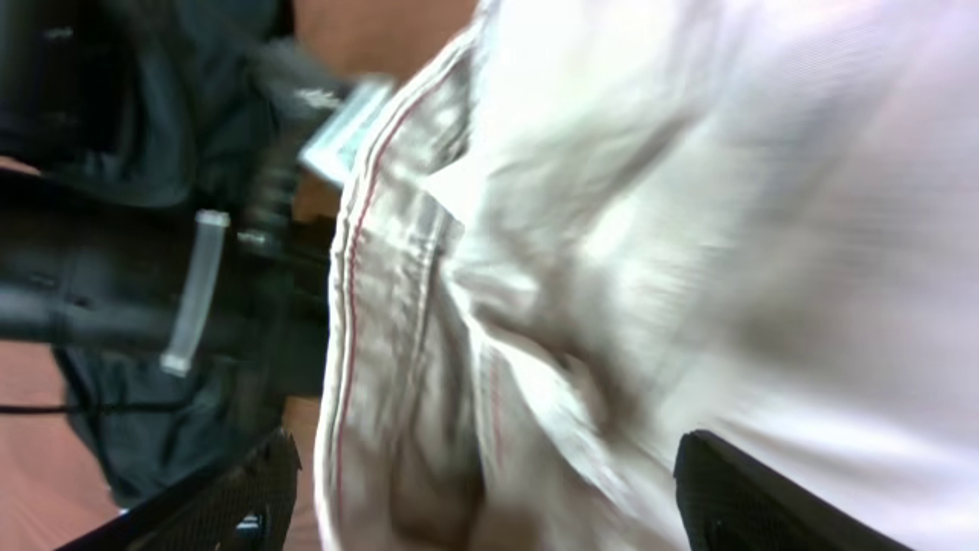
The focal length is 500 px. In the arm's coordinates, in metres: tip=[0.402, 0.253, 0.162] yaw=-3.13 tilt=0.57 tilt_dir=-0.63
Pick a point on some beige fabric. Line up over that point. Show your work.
Beige fabric: pixel (695, 267)
Where the gripper would land: (640, 316)
Gap right in the picture ≈ 0.023 m
Gap up in the picture ≈ 0.025 m
Picture right, in the arm's axes = (cos(yaw), sin(yaw)) = (cos(-3.13), sin(-3.13)) = (-1.000, -0.012)
Picture up, in the arm's axes = (-sin(yaw), cos(yaw)) = (0.012, -1.000)
Move = gap right × picture right + gap up × picture up = 0.023 × (-1.000, -0.012) + 0.025 × (0.012, -1.000) = (-0.023, -0.025) m
New position = tip + move = (0.402, 0.253) + (-0.023, -0.025) = (0.379, 0.228) m
Length of the move = √((-0.023)² + (-0.025)²) = 0.034 m
Lined up before the move (within 0.02 m)? 0.034 ≥ 0.02, so no
